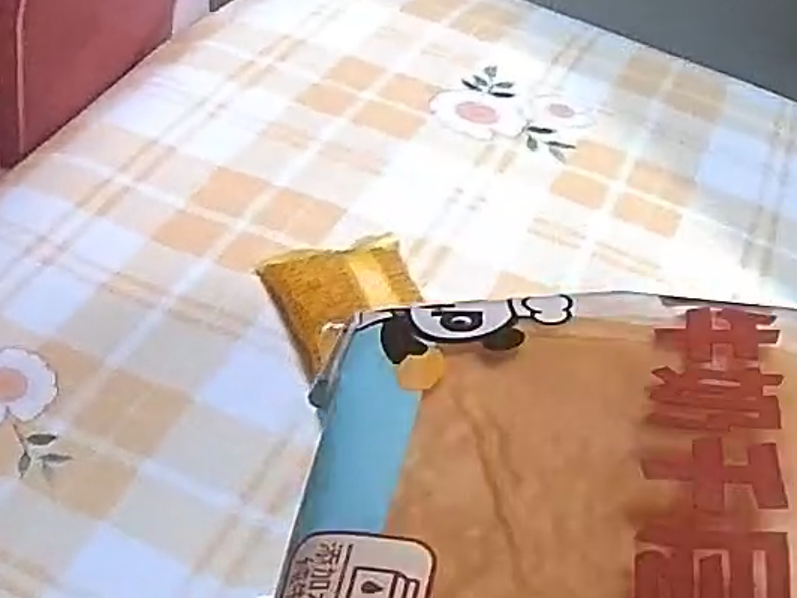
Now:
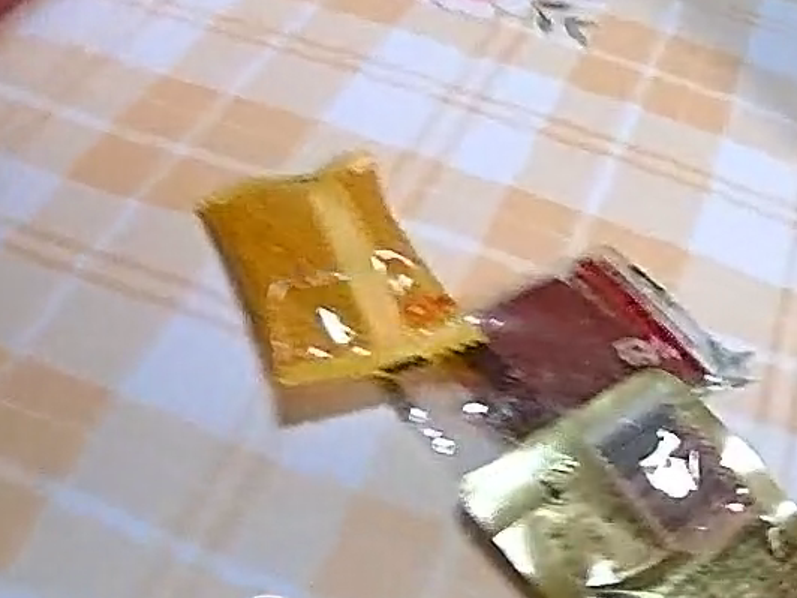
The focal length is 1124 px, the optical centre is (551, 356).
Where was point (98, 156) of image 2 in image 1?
[172, 224]
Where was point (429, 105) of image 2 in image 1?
[438, 203]
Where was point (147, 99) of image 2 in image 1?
[209, 184]
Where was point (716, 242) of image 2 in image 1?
hidden
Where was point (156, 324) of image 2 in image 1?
[224, 350]
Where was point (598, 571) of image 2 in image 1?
hidden
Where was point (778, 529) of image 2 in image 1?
hidden
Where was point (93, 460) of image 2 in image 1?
[176, 446]
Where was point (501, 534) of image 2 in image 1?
hidden
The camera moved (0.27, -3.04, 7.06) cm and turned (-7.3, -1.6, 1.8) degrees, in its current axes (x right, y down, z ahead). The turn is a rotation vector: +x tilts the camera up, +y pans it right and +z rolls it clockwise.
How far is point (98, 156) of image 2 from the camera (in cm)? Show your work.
Same point in image 1: (172, 224)
Lens distortion: too large to triangulate
Depth by eye ≈ 26.7 cm
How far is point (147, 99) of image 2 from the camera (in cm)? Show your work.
Same point in image 1: (209, 184)
Lens distortion: too large to triangulate
Depth by eye ≈ 28.6 cm
